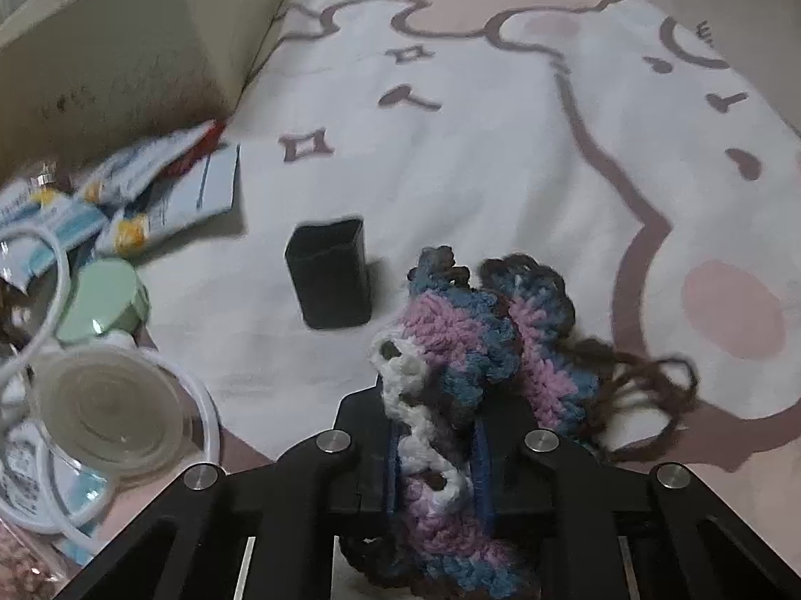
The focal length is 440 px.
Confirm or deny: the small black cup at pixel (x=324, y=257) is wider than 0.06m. no
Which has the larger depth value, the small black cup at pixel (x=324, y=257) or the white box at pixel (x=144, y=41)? The white box is further.
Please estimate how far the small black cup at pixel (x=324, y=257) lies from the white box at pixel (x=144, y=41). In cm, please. They're about 18.6cm apart.
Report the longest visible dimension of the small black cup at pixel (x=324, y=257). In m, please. 0.035m or so.
